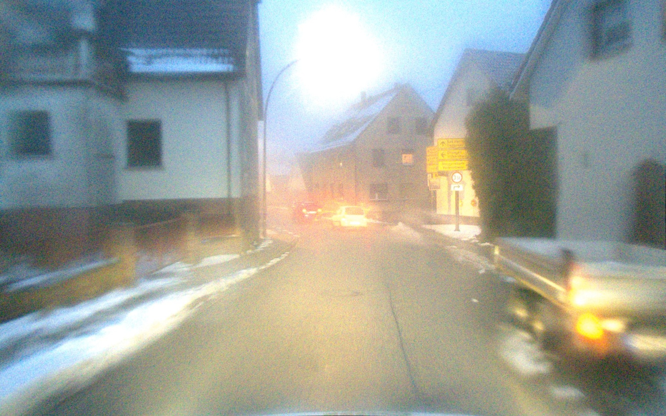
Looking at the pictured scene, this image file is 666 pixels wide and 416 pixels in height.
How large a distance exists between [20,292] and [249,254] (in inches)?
373

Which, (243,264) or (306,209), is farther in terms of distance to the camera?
(306,209)

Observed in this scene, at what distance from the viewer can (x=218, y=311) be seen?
26.0 feet

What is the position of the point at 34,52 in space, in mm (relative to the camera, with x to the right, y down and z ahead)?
(-6456, -3083, 11911)

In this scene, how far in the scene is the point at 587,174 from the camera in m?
13.2

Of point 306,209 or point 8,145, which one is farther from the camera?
point 306,209

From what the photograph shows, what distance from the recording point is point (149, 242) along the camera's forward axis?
10590 mm

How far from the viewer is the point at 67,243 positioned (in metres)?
7.99

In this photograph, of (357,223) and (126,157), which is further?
(357,223)

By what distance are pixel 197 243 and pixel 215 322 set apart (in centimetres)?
622

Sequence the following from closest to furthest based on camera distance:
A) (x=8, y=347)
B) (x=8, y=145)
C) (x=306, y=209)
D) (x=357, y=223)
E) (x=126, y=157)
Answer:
(x=8, y=347) → (x=8, y=145) → (x=126, y=157) → (x=357, y=223) → (x=306, y=209)

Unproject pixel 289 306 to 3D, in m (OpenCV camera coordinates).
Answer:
(-0.73, 1.46, 8.37)

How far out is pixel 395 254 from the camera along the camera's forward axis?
17.6 metres

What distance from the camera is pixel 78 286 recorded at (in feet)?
25.2

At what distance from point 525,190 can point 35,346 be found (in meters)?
16.1

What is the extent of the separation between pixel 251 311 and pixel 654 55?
9486 millimetres

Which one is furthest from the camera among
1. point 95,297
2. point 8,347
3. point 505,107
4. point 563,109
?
point 505,107

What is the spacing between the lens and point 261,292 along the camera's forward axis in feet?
31.4

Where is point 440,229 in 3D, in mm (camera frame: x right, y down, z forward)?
(5479, 1284, 29998)

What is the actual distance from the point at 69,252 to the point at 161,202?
6916mm

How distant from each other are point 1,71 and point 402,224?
2386 centimetres

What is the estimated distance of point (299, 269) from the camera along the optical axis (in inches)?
515

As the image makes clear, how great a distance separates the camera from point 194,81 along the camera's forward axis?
1517 cm
